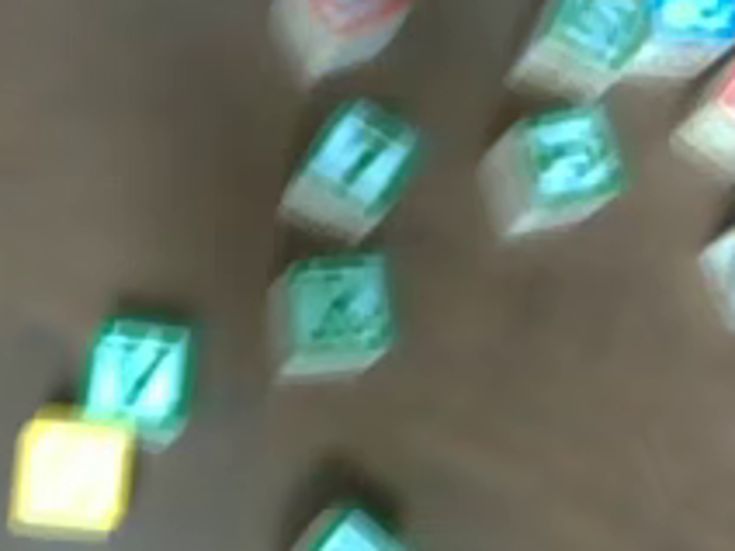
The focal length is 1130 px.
depth reading for point (518,1) (m) = 0.422
point (650,327) observed depth (m) = 0.401
point (334,240) distance to camera (m) = 0.384
camera range to point (577,258) (m) = 0.402
range to point (282,226) (m) = 0.382
point (455,476) distance to camera (m) = 0.373
point (417,327) range from camera (m) = 0.383
